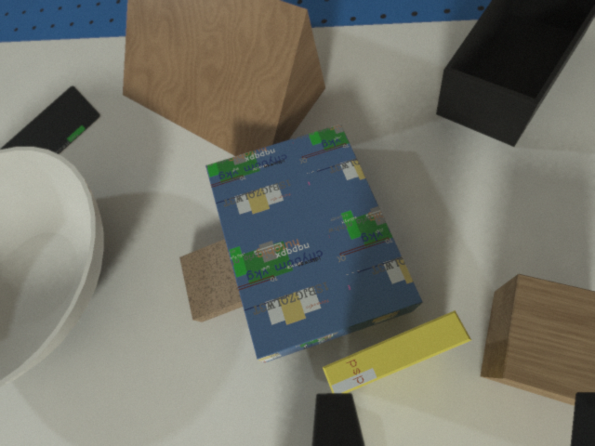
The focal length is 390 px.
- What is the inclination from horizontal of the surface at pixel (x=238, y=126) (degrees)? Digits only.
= 41
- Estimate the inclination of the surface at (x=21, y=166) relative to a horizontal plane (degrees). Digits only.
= 61
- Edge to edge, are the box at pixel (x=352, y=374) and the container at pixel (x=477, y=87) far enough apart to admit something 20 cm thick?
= no
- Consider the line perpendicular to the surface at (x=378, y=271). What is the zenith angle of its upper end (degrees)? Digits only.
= 10
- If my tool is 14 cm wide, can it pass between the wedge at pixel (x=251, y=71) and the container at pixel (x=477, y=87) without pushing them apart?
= no
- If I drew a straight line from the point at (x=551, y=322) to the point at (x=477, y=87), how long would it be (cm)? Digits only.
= 13
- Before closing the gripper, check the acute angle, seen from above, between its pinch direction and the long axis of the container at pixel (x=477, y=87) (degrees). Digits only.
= 54
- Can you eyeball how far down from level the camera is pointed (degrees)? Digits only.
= 66
